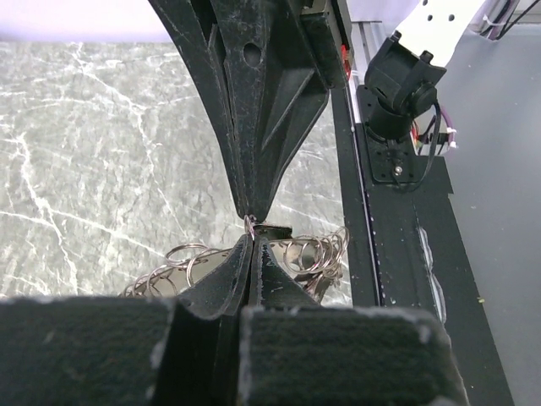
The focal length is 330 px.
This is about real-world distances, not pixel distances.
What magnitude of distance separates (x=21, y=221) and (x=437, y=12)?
0.59m

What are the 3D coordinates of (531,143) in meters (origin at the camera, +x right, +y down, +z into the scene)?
(0.408, -0.096, 0.510)

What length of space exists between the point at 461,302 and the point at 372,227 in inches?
5.35

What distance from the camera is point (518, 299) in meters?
0.39

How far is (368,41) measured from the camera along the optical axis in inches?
25.10

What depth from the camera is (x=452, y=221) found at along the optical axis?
17.50 inches

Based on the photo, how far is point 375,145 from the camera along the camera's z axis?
1.647ft

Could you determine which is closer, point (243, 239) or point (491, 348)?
point (243, 239)

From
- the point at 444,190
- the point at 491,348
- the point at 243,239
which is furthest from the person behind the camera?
the point at 444,190

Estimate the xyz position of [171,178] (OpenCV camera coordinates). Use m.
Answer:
(-0.145, -0.039, 0.488)

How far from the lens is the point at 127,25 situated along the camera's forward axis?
671mm

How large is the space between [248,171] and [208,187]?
33.9 cm

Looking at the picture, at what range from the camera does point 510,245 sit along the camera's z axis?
0.43 metres

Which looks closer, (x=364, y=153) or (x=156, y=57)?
(x=364, y=153)

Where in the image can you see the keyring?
(311,254)

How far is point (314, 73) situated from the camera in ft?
0.52

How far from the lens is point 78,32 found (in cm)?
68.4

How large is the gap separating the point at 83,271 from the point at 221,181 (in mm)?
216
